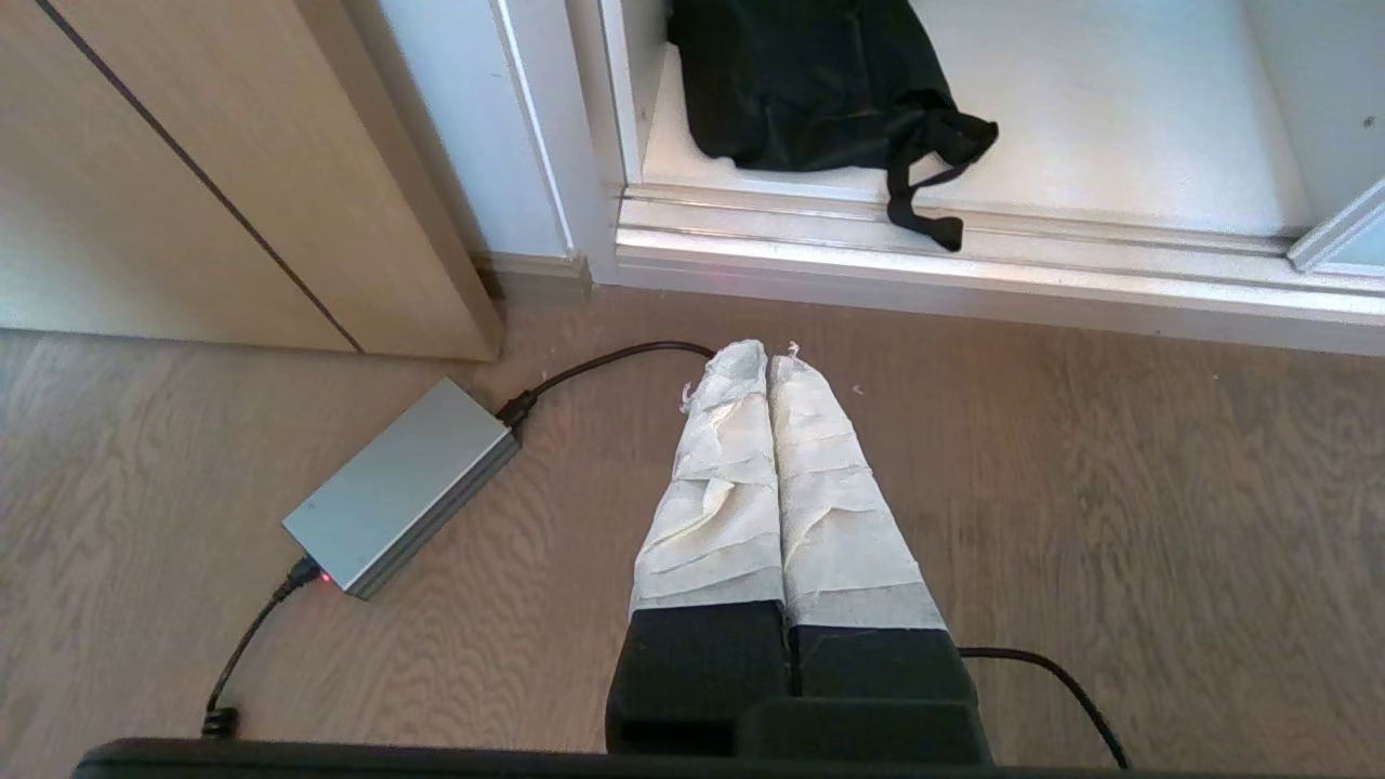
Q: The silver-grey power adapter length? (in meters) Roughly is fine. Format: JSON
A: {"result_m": 0.22}
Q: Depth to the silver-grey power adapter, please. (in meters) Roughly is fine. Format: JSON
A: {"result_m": 0.69}
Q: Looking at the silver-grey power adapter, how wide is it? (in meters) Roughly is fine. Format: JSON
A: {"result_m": 0.11}
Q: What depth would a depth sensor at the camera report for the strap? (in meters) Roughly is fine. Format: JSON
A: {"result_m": 0.80}
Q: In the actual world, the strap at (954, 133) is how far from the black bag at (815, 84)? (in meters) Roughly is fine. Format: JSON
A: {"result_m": 0.17}
